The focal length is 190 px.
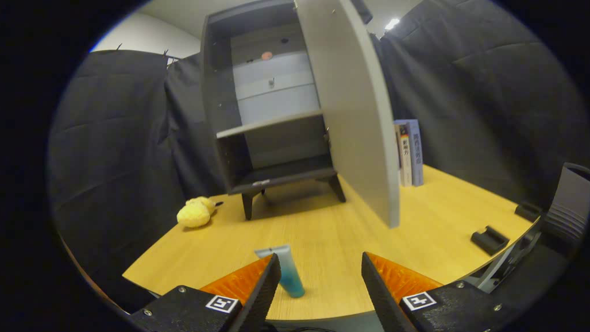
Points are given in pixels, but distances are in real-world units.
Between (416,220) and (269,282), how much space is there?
424 mm

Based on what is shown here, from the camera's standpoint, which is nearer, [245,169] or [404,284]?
[404,284]

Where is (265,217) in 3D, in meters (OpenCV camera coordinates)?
(-0.108, 0.203, 0.618)

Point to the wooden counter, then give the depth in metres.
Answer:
[324,239], 0.415 metres

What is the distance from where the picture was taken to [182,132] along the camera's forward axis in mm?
974

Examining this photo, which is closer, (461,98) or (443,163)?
(461,98)

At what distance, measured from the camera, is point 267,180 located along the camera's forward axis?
1.919ft

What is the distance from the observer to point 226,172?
55.2cm

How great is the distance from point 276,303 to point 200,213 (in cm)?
49.1

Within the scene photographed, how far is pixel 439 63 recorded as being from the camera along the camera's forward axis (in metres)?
0.596

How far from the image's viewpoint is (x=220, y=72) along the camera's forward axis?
57.8cm

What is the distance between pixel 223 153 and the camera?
56.1 cm

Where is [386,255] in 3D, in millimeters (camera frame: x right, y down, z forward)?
(176, 206, 292)

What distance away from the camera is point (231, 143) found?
0.629 m

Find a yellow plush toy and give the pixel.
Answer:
(197, 213)

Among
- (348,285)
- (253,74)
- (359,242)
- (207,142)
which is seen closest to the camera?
(348,285)

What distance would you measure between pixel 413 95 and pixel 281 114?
0.861 meters

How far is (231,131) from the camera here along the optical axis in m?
0.528

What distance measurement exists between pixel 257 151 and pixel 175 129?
65.5cm
